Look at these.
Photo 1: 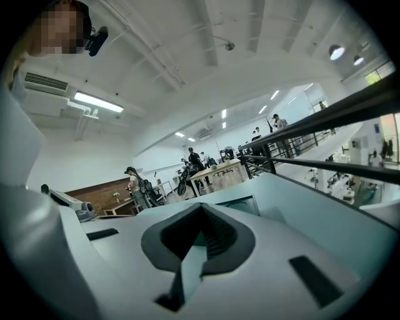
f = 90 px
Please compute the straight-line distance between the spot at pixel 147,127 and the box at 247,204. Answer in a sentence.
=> The spot at pixel 147,127 and the box at 247,204 are 11.9 ft apart.
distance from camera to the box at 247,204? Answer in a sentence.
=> The box at 247,204 has a depth from the camera of 0.9 ft.
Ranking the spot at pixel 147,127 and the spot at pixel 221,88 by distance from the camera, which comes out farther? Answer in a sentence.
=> Between the spot at pixel 147,127 and the spot at pixel 221,88, the more distant from the lens is the spot at pixel 147,127.
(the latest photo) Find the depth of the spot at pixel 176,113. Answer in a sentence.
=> The distance from the camera to the spot at pixel 176,113 comes out to 8.6 ft.
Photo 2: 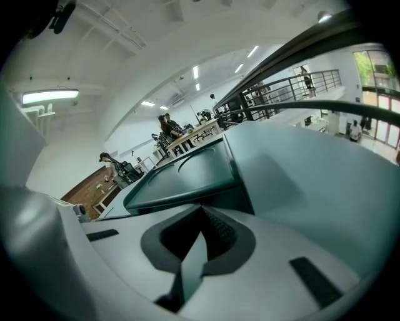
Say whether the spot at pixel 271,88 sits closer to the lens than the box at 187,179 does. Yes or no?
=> no
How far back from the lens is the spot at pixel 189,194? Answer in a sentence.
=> From the viewpoint of this photo, the spot at pixel 189,194 is 0.4 ft away.
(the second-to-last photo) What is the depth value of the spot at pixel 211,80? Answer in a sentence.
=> From the lens, the spot at pixel 211,80 is about 7.5 ft away.
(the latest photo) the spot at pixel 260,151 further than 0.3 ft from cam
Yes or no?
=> yes
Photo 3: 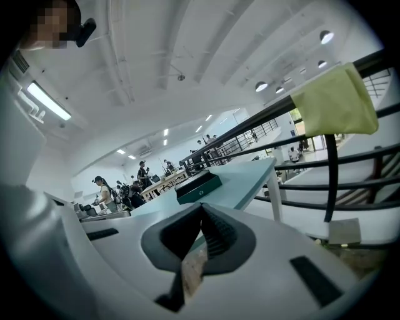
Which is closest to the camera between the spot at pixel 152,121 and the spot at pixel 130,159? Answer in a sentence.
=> Between the spot at pixel 152,121 and the spot at pixel 130,159, the one closer to the camera is the spot at pixel 152,121.
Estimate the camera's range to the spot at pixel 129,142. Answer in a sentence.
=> Along the camera's viewing axis, the spot at pixel 129,142 is 7.6 ft out.
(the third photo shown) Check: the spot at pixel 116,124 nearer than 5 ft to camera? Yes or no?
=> no
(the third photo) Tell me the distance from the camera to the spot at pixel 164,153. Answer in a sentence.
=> Measured from the camera, the spot at pixel 164,153 is 17.8 ft away.
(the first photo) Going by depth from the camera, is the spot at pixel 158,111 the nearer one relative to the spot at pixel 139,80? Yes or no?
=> no
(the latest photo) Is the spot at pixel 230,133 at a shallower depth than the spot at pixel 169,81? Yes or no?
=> yes
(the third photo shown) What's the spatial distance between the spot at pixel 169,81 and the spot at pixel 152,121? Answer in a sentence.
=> The spot at pixel 152,121 lies at a distance from the spot at pixel 169,81 of about 4.8 ft.
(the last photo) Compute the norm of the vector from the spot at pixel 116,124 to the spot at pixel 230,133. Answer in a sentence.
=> The estimated distance from the spot at pixel 230,133 to the spot at pixel 116,124 is 10.4 ft.
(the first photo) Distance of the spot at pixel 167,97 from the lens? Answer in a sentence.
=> The z-distance from the camera to the spot at pixel 167,97 is 8.8 ft.
